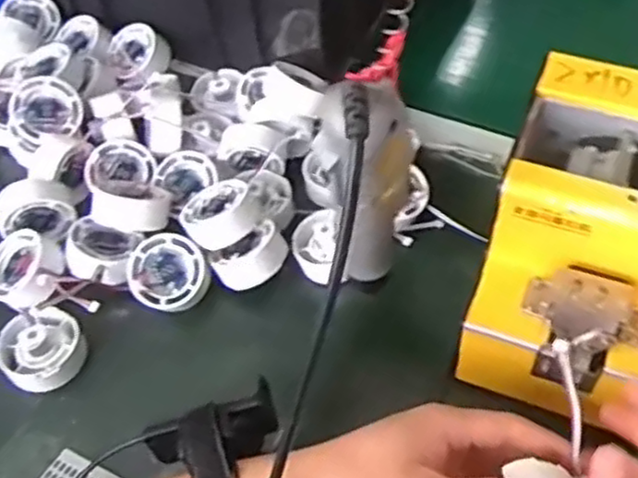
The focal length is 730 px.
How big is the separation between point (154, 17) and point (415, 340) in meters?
0.439

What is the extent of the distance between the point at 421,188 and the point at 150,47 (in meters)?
0.297

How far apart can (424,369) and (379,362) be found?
34 mm

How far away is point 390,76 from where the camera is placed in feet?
0.959

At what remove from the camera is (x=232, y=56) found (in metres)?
0.657

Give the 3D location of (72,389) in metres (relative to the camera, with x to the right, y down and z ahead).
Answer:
(-0.172, 0.106, 0.519)

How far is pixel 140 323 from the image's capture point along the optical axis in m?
0.532

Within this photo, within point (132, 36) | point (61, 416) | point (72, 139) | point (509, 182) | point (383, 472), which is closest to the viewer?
point (383, 472)

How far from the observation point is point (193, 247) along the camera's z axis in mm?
536

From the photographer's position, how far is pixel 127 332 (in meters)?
0.530

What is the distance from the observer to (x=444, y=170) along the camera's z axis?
1.952 ft

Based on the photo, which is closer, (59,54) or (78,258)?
(78,258)

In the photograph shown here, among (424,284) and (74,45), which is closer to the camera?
(424,284)

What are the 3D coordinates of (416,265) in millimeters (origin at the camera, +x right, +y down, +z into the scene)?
(75, 20, 557)

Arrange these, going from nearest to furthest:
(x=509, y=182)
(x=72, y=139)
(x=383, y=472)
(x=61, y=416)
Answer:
(x=383, y=472) < (x=509, y=182) < (x=61, y=416) < (x=72, y=139)

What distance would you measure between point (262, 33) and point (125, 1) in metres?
0.180

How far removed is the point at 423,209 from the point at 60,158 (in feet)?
0.952

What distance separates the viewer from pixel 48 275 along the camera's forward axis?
1.716ft

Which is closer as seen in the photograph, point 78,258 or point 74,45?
point 78,258

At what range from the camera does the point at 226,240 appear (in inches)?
20.88

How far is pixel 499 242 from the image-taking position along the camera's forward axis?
45.5 cm

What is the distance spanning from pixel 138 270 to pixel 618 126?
1.122ft

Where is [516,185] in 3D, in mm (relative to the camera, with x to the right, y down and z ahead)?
(111, -30, 406)
